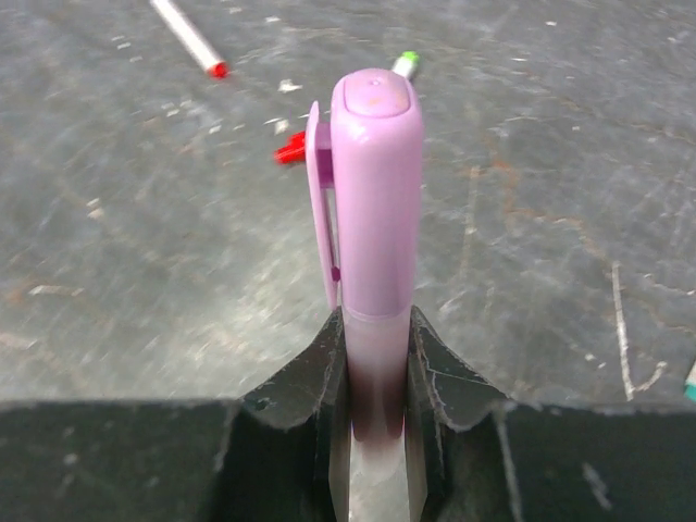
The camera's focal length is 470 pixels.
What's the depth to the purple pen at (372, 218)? About 7.6 cm from the camera.
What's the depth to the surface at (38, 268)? About 30.7 cm from the camera.
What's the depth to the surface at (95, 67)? About 31.7 cm from the camera.
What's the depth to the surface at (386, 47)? About 27.4 cm from the camera.
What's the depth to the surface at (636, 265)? About 23.0 cm from the camera.
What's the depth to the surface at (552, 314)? About 23.6 cm from the camera.
